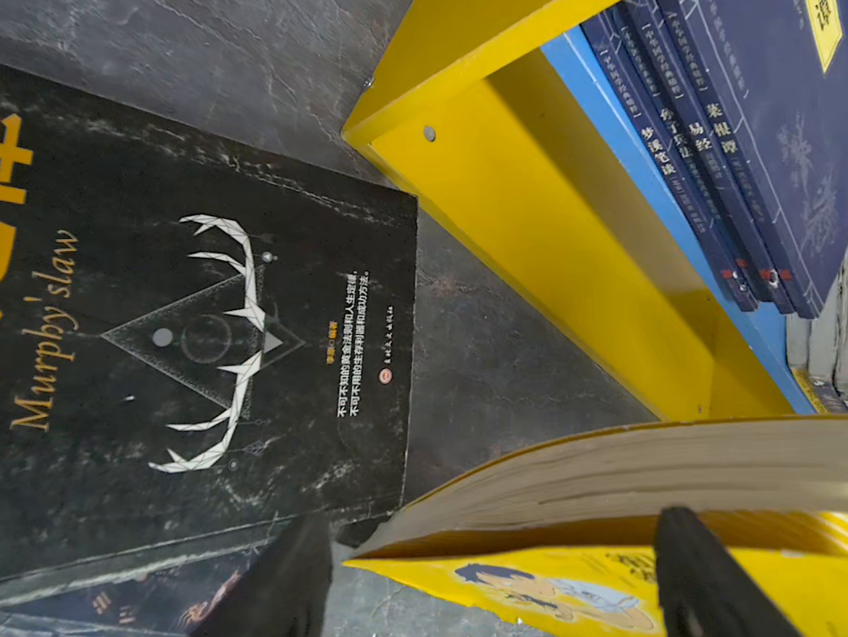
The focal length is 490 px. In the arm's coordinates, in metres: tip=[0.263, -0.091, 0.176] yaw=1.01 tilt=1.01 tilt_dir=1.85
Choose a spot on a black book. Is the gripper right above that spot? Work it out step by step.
Black book: at (81, 323)
Going straight down, the gripper lands at: (479, 545)
Offset right in the image ≈ -0.045 m
Offset up in the image ≈ 0.046 m
Image right, in the arm's axes = (cos(yaw), sin(yaw)) = (cos(1.01), sin(1.01)) = (0.532, 0.847)
Image up, in the arm's axes = (-sin(yaw), cos(yaw)) = (-0.847, 0.532)
Move = offset right × image right + offset up × image up = -0.045 × (0.532, 0.847) + 0.046 × (-0.847, 0.532) = (-0.063, -0.014) m
Target = tip + move = (0.263, -0.091) + (-0.063, -0.014) = (0.200, -0.105) m
Distance to move = √((-0.063)² + (-0.014)²) = 0.065 m
Lined up (within 0.02 m)? 0.065 ≥ 0.02, so no
